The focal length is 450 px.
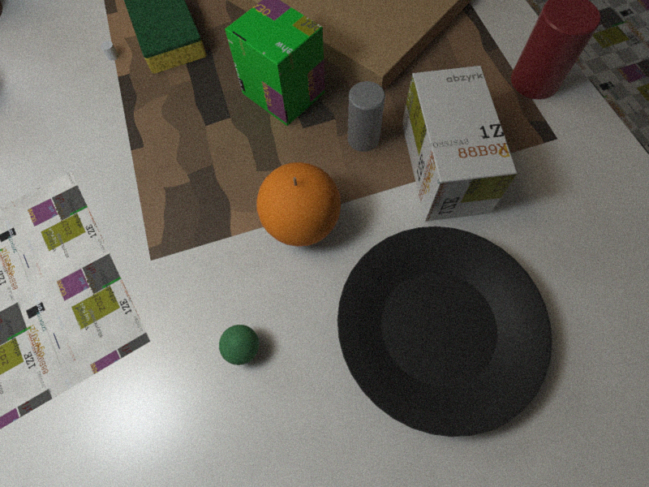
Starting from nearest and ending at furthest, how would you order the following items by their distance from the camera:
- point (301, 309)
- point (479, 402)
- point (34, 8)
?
1. point (479, 402)
2. point (301, 309)
3. point (34, 8)

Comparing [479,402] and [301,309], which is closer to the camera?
[479,402]

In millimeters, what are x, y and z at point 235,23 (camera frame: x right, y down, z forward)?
(-85, -210, 431)

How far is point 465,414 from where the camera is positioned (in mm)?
358

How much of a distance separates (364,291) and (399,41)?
0.945 feet

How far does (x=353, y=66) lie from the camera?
501mm

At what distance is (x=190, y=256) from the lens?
1.423ft

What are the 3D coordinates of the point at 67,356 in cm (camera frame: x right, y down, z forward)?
(-22.7, 10.0, 39.9)

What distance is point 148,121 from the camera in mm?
499

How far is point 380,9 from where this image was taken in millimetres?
521

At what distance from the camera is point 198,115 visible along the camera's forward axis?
0.500 meters

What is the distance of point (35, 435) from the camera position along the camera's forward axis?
1.228 ft

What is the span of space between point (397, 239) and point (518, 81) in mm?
238

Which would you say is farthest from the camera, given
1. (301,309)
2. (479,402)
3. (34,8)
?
(34,8)

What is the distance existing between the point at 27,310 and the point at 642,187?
1.980 ft

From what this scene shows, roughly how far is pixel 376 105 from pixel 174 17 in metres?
0.277

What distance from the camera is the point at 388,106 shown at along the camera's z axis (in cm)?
49.8

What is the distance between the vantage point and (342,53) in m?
0.498

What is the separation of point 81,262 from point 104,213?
0.179 ft

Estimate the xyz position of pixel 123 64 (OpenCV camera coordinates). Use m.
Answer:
(-0.237, -0.211, 0.533)

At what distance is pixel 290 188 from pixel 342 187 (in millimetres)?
93

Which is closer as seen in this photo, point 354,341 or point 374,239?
point 354,341

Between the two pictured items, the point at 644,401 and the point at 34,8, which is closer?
the point at 644,401
